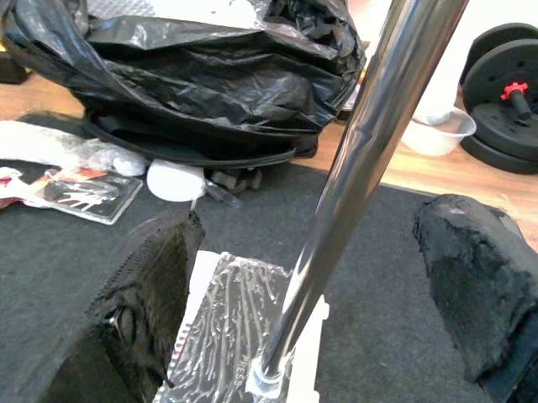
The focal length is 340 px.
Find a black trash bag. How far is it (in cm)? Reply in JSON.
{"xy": [200, 94], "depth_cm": 47.1}
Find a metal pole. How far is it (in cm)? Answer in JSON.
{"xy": [419, 27], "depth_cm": 7.8}
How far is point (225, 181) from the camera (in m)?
0.51
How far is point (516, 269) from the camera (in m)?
0.06
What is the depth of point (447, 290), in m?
0.08
